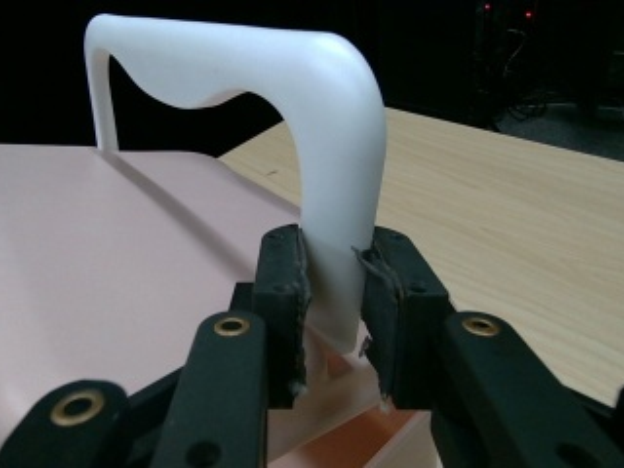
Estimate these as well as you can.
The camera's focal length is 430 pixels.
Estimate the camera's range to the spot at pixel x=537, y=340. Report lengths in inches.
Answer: around 12.4 in
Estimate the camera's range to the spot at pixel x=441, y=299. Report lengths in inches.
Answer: around 2.9 in
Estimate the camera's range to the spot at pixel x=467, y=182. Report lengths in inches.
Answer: around 18.5 in
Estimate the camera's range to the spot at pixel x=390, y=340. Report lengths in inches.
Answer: around 3.1 in
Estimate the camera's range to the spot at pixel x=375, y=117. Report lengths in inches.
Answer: around 3.2 in
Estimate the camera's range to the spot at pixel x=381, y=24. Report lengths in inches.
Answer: around 60.8 in
